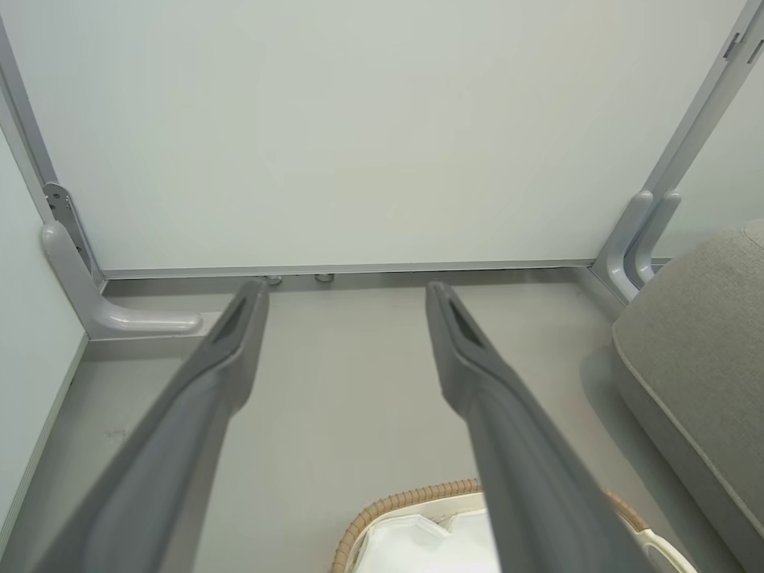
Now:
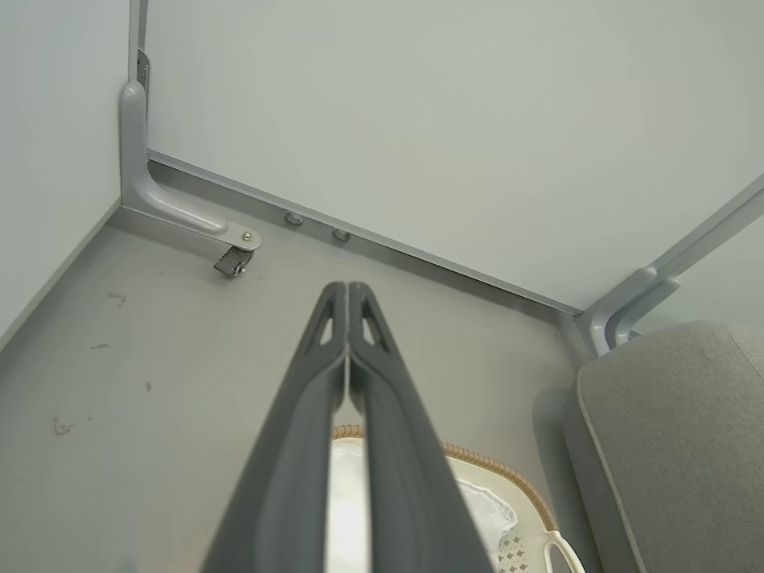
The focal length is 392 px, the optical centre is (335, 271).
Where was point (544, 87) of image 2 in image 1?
[456, 64]
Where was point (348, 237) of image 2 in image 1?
[332, 277]
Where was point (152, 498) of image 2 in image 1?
out of view
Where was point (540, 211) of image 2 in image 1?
[506, 181]
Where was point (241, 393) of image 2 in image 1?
[270, 486]
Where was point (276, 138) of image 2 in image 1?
[218, 214]
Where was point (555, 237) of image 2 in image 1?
[533, 200]
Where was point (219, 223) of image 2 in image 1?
[192, 319]
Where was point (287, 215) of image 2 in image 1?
[264, 279]
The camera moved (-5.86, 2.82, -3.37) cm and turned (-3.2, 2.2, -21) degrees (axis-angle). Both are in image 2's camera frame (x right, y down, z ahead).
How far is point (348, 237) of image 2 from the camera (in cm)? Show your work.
Match in image 1: (332, 277)
Lens distortion: small
Corrected for the turn = (332, 277) rotated by (3.2, -2.2, 21) degrees = (319, 251)
Disparity in x = 319 − 348 = -29 px
Pixels from centre = 319 − 335 = -16 px
Depth = (focal length × move right − pixels from centre × move ahead) / disparity = (392 × (-5.86) − (-16) × (-3.37)) / (-29) = (-2297.12 − 53.92) / (-29) = -2351.04 / (-29) = 81.1 cm
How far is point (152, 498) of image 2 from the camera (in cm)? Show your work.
Match in image 1: out of view, so can't triangulate
Estimated depth ≈ 41.3 cm
